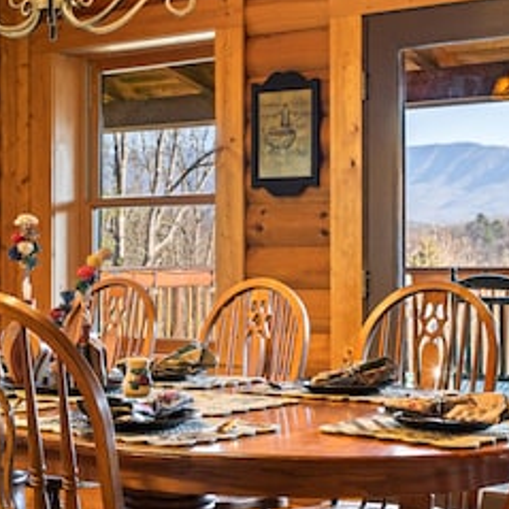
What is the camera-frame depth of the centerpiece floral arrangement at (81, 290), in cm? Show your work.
Edges: (107, 248), (54, 321)
True size parallel to the image plane ≈ 19.7 cm
Apparent size = sqrt((107 - 54)^2 + (321 - 248)^2) = 90 px
Focal length ≈ 1300 px
Distance from the camera = focal length * true size / apparent size = 1300 * 19.7 / 90 = 284.6 cm
